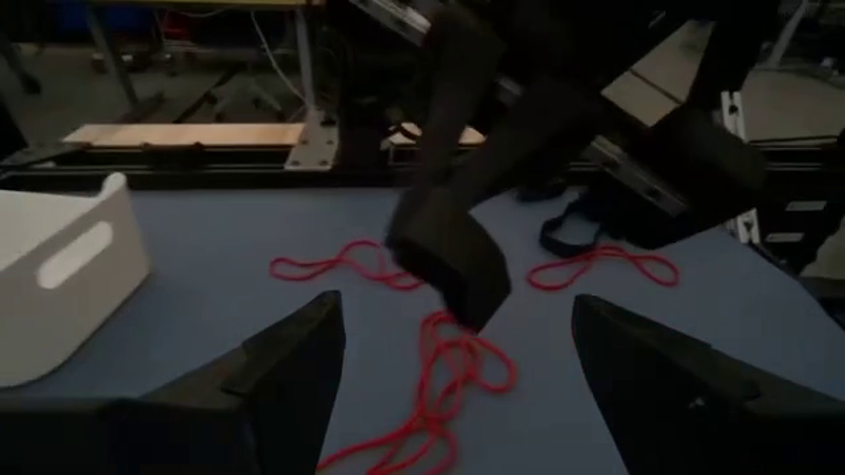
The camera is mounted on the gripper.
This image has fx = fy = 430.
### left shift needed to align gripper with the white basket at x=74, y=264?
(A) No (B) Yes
(B)

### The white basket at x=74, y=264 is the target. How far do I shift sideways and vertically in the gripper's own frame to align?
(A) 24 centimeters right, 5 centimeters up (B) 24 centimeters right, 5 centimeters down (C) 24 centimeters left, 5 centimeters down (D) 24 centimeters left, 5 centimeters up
(C)

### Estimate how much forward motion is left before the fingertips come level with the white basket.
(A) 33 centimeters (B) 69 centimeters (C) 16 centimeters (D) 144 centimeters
(C)

